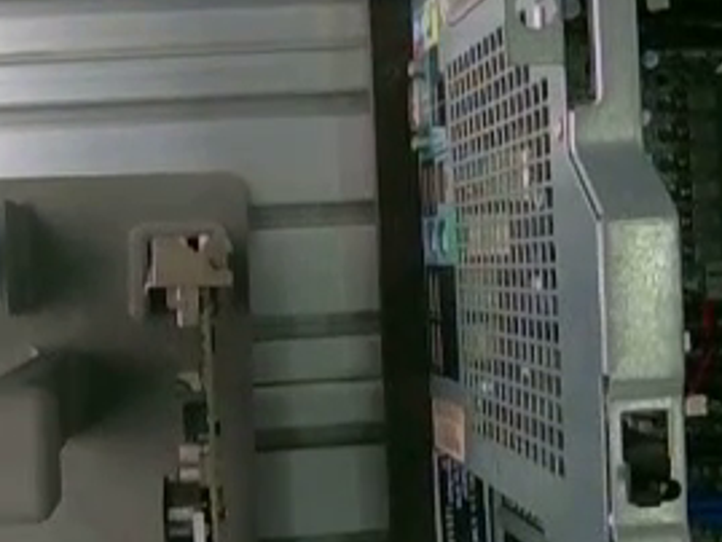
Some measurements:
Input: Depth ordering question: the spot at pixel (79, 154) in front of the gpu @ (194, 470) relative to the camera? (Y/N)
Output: N.
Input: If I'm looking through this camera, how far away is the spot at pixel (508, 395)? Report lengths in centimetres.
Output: 29 cm.
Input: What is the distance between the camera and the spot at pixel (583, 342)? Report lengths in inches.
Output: 9 in.
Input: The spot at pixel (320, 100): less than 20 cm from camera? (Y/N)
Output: N.
